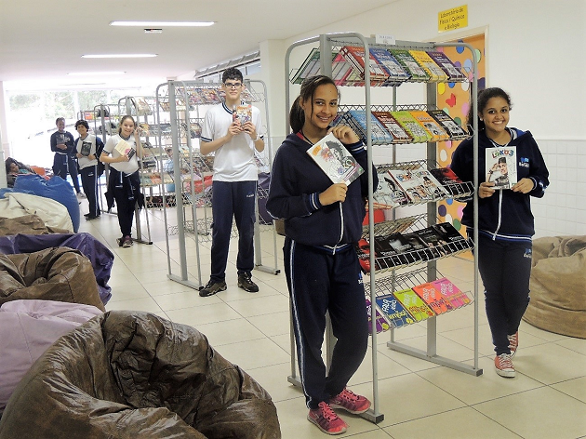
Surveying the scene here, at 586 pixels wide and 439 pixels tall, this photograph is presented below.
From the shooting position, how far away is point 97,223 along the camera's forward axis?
9312 millimetres

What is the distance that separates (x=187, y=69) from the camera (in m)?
13.5

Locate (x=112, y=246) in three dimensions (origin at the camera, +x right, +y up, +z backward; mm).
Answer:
(-2239, -340, -7453)

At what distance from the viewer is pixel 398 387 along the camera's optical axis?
3.21 meters

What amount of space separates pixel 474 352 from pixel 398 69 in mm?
1583

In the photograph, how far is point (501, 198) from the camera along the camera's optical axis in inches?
127

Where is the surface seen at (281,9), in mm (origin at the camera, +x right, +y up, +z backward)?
(-132, 2386, -6852)

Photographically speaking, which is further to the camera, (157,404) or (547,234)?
(547,234)

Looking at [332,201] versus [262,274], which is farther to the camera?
[262,274]

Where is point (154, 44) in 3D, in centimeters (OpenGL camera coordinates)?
(-212, 269, -923)

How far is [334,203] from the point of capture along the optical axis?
8.59ft

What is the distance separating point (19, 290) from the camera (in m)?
3.09

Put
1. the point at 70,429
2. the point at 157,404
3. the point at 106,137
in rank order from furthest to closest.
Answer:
the point at 106,137
the point at 157,404
the point at 70,429

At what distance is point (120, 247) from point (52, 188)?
3.54 feet

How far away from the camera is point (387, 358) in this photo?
363cm

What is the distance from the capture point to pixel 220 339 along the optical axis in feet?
13.2

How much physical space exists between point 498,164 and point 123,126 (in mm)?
5164

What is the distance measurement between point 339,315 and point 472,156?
125cm

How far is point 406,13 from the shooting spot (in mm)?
6348

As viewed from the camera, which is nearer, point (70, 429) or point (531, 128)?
point (70, 429)

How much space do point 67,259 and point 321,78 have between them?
1847mm

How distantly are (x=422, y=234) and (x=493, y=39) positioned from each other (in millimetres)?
2885

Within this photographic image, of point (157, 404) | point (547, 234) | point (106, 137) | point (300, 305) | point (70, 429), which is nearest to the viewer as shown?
point (70, 429)
